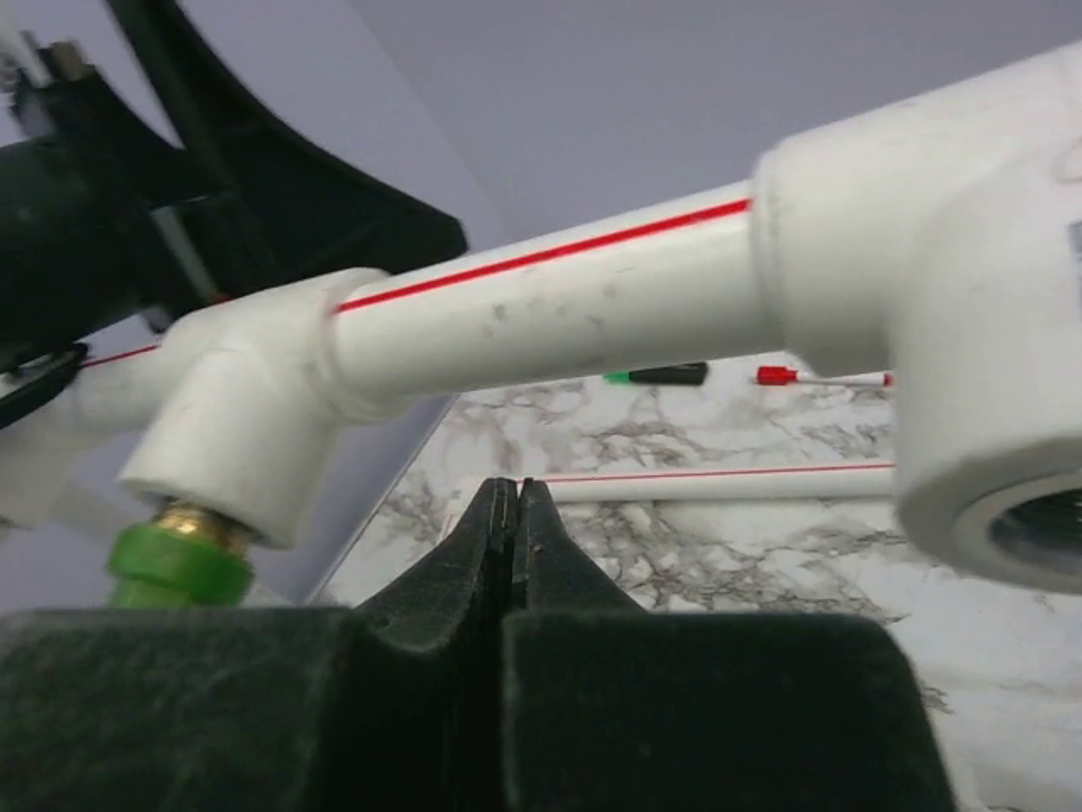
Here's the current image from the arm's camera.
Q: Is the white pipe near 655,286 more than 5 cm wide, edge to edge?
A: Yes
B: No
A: B
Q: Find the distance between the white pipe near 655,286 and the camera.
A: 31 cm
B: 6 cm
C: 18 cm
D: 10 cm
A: D
